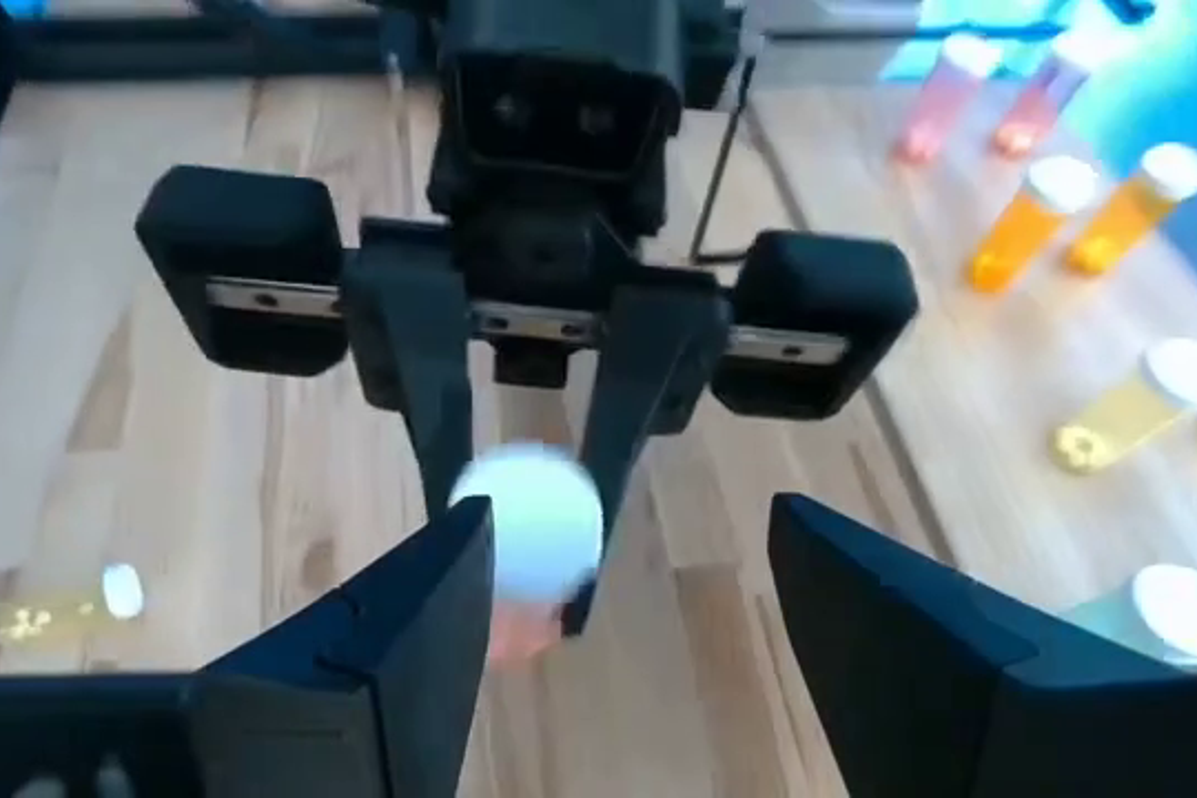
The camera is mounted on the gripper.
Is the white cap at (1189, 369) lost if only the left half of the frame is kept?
yes
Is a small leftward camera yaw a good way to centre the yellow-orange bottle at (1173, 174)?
no
